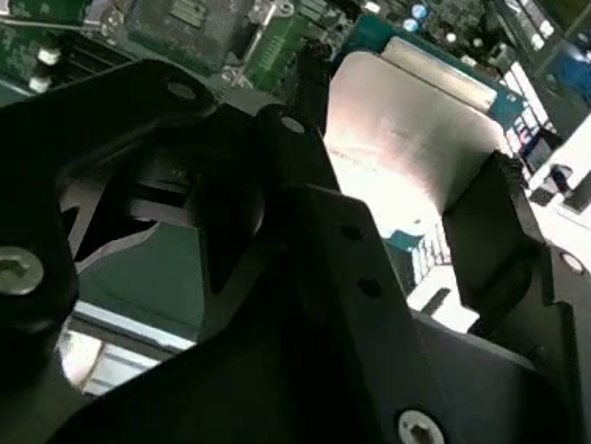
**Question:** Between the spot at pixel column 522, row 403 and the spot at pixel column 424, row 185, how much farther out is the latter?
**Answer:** 6.9 centimetres

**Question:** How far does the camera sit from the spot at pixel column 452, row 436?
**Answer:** 6.4 centimetres

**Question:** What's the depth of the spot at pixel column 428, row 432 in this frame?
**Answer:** 6.4 centimetres

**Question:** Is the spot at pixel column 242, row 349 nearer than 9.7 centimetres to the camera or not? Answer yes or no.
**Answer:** Yes

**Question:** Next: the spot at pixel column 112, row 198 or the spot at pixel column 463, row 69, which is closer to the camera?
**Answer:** The spot at pixel column 112, row 198

